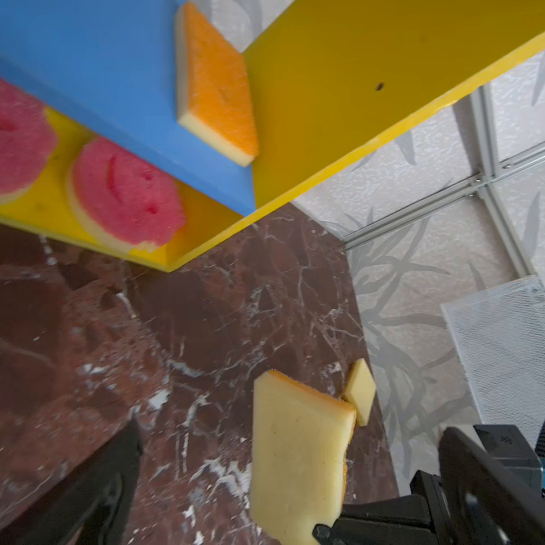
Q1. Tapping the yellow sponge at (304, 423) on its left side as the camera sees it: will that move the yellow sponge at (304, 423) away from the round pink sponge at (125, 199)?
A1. Yes

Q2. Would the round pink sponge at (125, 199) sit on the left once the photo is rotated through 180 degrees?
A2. No

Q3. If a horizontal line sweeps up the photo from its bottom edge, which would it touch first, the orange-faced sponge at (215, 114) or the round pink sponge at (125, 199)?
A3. The round pink sponge

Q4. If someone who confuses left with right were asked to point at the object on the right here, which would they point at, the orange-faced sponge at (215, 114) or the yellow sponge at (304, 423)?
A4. The orange-faced sponge

